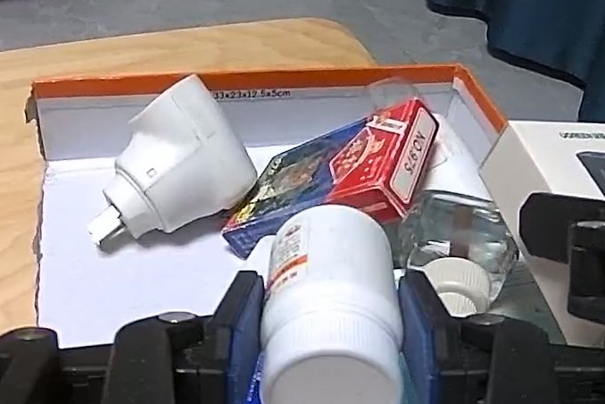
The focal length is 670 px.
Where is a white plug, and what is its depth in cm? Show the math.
Pixel: (183, 168)
Edge pixels: (108, 205), (230, 127)
Apparent size = √((230 - 108)² + (205 - 127)²) = 145 px
True size ≈ 6.3 cm
Depth = focal length × true size / apparent size = 670 × 6.3 / 145 = 29.1 cm
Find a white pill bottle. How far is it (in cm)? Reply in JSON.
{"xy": [332, 330], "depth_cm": 12.6}
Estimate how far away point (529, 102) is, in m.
1.155
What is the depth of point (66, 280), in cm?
26.8
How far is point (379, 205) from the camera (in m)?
0.246
